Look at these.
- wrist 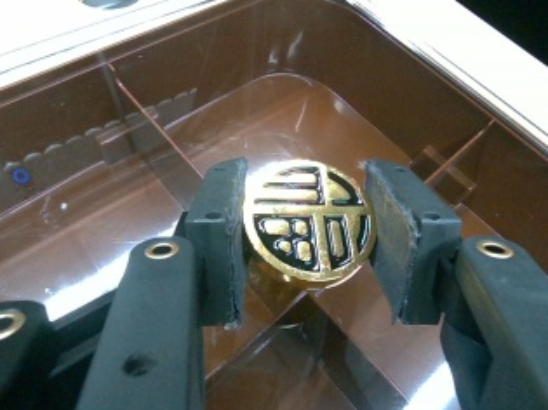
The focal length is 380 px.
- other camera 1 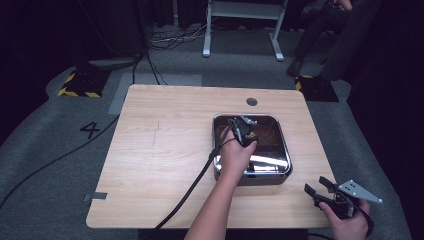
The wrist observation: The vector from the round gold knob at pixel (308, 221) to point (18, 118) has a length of thirteen centimetres.
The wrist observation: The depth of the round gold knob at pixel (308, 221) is ten centimetres.
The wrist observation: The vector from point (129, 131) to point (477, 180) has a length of eighteen centimetres.
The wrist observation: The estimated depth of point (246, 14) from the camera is twenty centimetres.
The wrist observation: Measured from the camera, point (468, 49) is thirty centimetres away.
